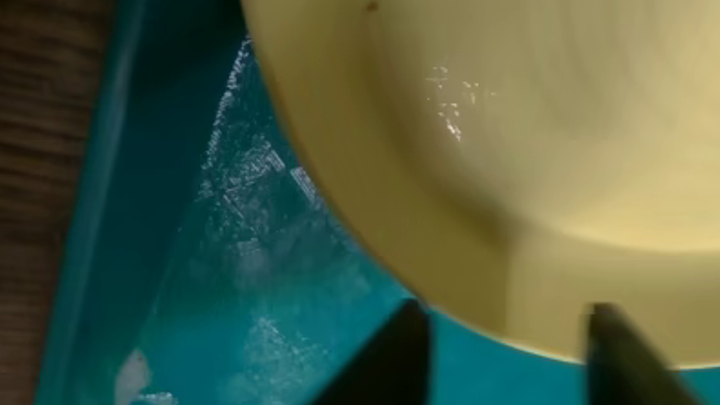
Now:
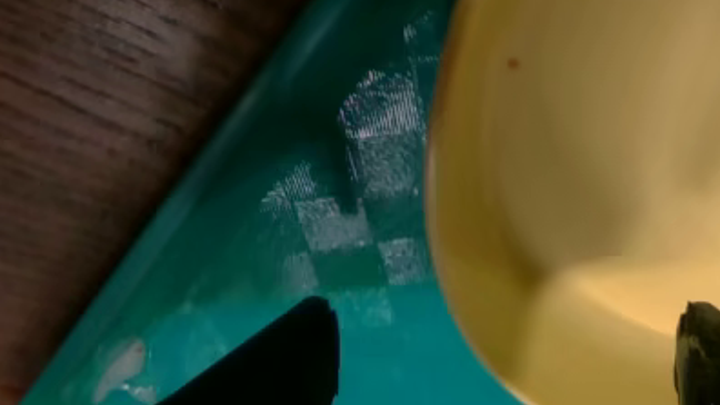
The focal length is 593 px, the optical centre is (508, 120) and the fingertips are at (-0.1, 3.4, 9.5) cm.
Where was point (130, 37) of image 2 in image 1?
[14, 64]
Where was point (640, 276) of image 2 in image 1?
[610, 201]
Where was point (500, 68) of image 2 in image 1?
[360, 15]
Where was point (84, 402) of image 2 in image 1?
out of view
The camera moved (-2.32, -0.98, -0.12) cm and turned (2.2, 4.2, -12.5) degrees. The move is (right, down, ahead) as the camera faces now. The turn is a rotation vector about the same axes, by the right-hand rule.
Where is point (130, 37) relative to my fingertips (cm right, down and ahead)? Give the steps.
Match in image 1: (14, 64)
Lens distortion: small
With the camera's turn undone = (14, 64) rotated by (-2.2, -4.2, 12.5) degrees = (-37, -33)
Parallax in x = -37 - 130 = -167 px
Pixels from centre = -37 - 508 = -545 px
Depth = (focal length * move right - pixels from centre * move ahead) / parallax = (593 * (-2.32) - (-545) * (-0.12)) / (-167) = (-1375.76 - 65.4) / (-167) = -1441.16 / (-167) = 8.6 cm
Right of the camera = (x - centre x) * depth / focal length = (130 - 508) * 8.6 / 593 = -5.5 cm
Down from the camera = (y - centre y) * depth / focal length = (37 - 120) * 8.6 / 593 = -1.2 cm
From the fingertips = (right, down, depth) - fingertips = (-5.5, -1.2, 8.6) - (-0.1, 3.4, 9.5) = (-5.4, -4.6, -0.9) cm
If I closed now, would that point be between the fingertips? no
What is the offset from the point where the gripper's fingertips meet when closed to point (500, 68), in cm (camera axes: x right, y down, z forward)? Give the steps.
Match in image 1: (360, 15)
Lens distortion: small
With the camera's turn undone = (360, 15) rotated by (-2.2, -4.2, 12.5) degrees = (339, 2)
Parallax in x = 339 - 500 = -161 px
Pixels from centre = 339 - 508 = -169 px
Depth = (focal length * move right - pixels from centre * move ahead) / parallax = (593 * (-2.32) - (-169) * (-0.12)) / (-161) = (-1375.76 - 20.28) / (-161) = -1396.04 / (-161) = 8.7 cm
Right of the camera = (x - centre x) * depth / focal length = (500 - 508) * 8.7 / 593 = -0.1 cm
Down from the camera = (y - centre y) * depth / focal length = (68 - 120) * 8.7 / 593 = -0.8 cm
From the fingertips = (right, down, depth) - fingertips = (-0.1, -0.8, 8.7) - (-0.1, 3.4, 9.5) = (0.0, -4.2, -0.8) cm
If I closed now, would that point be between the fingertips? no
